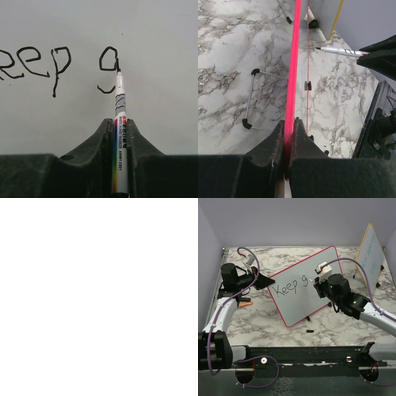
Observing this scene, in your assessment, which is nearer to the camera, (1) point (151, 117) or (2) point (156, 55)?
(2) point (156, 55)

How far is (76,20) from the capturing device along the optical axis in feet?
0.625

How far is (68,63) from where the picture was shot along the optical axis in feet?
0.712

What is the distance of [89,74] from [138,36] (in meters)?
0.073

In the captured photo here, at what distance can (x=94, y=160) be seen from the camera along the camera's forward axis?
0.221 feet

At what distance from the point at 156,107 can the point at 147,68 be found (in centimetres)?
6.0

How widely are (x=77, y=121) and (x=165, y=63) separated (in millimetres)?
145

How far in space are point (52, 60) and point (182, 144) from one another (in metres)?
0.230

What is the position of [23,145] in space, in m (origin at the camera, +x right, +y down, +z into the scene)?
(-0.116, 0.073, 0.299)

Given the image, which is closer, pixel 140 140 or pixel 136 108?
pixel 140 140

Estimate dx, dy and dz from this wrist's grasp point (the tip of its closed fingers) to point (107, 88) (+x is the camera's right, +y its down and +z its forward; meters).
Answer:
(-0.007, -0.033, 0.083)

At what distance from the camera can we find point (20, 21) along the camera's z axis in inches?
7.74

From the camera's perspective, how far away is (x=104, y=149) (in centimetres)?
8.8

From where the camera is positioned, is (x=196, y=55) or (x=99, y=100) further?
(x=99, y=100)

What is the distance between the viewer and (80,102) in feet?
0.807

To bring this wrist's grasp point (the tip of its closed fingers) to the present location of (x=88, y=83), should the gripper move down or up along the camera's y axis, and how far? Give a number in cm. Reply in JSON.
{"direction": "up", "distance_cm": 3.9}

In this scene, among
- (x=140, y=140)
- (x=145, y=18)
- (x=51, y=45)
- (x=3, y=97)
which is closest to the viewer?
(x=140, y=140)

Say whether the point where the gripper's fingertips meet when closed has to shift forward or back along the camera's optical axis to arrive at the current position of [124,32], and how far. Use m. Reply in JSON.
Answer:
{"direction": "forward", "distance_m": 0.043}

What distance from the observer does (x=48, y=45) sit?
0.207m

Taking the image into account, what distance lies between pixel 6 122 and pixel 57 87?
9.8 cm

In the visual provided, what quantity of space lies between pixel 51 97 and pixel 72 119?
44 mm

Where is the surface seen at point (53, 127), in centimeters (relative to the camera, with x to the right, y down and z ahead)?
(-6.5, 4.2, 27.4)

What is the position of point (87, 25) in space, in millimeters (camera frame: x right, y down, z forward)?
(-12, -77, 192)

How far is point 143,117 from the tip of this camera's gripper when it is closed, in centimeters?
11.2

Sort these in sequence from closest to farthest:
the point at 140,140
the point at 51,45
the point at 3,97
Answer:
the point at 140,140 < the point at 51,45 < the point at 3,97

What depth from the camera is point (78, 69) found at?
220mm

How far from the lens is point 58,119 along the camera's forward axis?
0.867 feet
